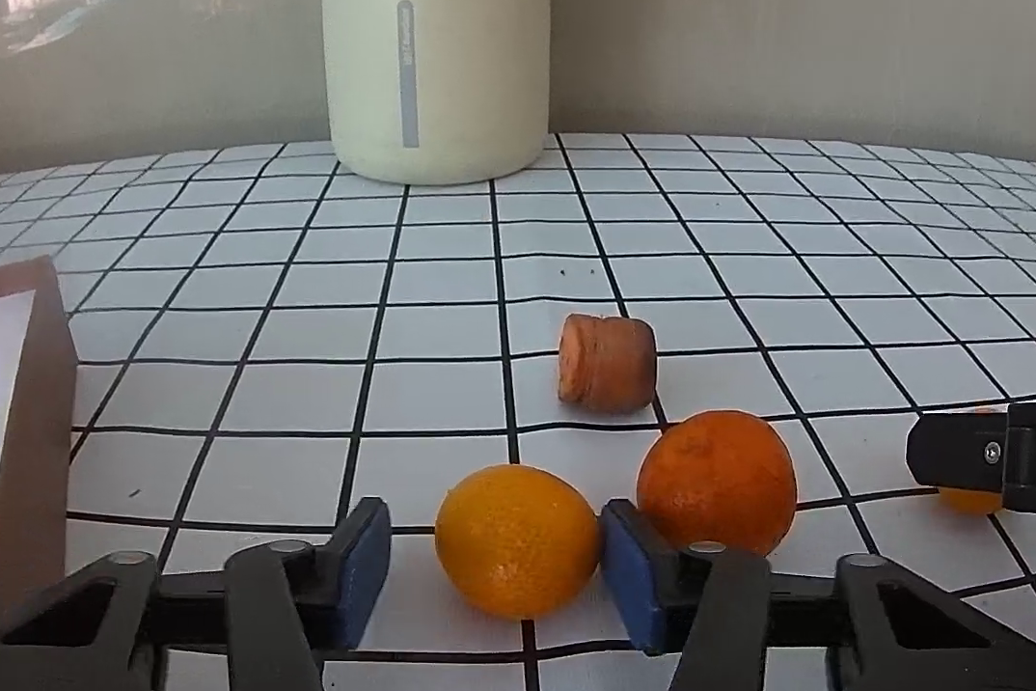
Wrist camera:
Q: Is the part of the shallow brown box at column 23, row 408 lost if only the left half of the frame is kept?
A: no
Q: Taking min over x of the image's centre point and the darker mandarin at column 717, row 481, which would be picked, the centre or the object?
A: the centre
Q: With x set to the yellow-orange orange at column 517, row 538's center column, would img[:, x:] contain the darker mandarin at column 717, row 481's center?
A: yes
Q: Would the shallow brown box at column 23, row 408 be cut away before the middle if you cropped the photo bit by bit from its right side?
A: no
